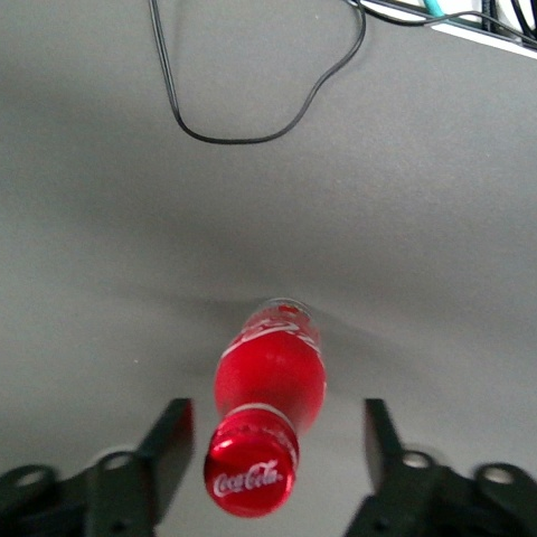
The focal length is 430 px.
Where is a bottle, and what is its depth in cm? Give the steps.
Location: (270, 377)
Opposite edges: (214, 391), (312, 423)
Span in the image = sqrt((312 - 214)^2 + (423 - 391)^2) = 103 px
Actual span ≈ 4.2 cm
Depth = focal length * actual span / span in the image = 430 * 4.2 / 103 = 17.5 cm
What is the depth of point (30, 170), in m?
0.30
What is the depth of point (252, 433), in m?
0.12
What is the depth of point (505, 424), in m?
0.31
